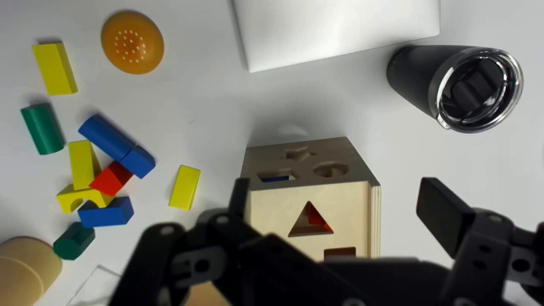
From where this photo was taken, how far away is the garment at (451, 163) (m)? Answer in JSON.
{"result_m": null}

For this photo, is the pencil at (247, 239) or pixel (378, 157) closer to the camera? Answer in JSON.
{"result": null}

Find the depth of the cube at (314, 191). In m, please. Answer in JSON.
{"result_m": 0.282}

